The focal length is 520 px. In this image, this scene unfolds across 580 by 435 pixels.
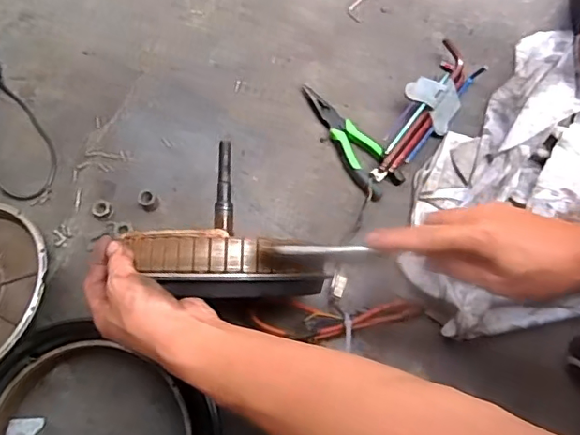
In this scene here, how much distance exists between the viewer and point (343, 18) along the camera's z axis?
2.560 ft

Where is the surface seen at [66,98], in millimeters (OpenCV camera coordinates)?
(-314, -166, 734)

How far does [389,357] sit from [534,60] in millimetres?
463

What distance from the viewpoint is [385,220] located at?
0.677 metres

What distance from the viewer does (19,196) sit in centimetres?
68.2

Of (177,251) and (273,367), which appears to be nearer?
(273,367)

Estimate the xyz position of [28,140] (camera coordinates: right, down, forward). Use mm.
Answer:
(-353, -104, 708)

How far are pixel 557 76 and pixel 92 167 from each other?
0.642 meters

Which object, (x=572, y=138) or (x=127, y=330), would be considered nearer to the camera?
(x=127, y=330)

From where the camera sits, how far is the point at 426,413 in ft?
0.940

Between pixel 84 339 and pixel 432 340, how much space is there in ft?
1.323

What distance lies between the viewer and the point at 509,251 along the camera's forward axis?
40.4 cm

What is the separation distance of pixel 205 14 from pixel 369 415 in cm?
66.2

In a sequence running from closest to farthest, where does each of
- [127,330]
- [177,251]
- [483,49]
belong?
[127,330] < [177,251] < [483,49]

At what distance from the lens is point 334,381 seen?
1.054ft

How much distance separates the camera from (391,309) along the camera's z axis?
0.590 meters

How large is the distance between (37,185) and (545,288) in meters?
0.612

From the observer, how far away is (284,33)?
0.768 m

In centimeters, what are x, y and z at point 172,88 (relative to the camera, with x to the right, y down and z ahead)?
(-16.5, -18.1, 73.5)

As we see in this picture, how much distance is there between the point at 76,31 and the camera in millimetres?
766

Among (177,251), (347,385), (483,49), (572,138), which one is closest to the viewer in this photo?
(347,385)

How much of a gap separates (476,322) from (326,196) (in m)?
0.241

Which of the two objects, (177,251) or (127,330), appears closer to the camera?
(127,330)
